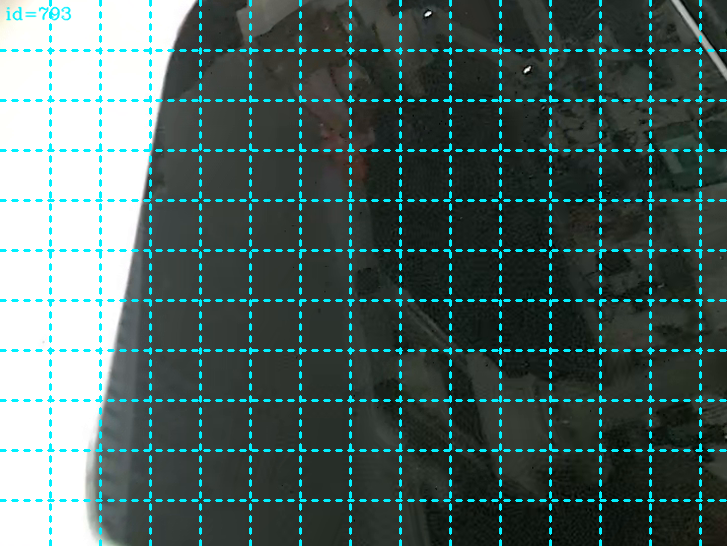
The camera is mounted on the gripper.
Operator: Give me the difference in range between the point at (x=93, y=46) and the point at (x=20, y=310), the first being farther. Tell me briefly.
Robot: 9.3 cm.
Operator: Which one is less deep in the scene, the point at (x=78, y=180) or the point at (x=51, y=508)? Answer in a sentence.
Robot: I'd say the point at (x=51, y=508).
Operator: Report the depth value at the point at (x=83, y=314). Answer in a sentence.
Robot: It's roughly 32.1 cm from the lens.
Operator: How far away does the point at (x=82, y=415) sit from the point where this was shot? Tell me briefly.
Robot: Estimated at 30.1 cm.
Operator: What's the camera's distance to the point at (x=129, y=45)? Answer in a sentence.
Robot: The depth is 41.5 cm.
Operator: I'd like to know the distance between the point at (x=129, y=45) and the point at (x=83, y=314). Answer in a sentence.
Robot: It comes to 18.5 cm.
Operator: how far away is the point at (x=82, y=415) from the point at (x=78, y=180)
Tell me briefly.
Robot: 12.3 cm
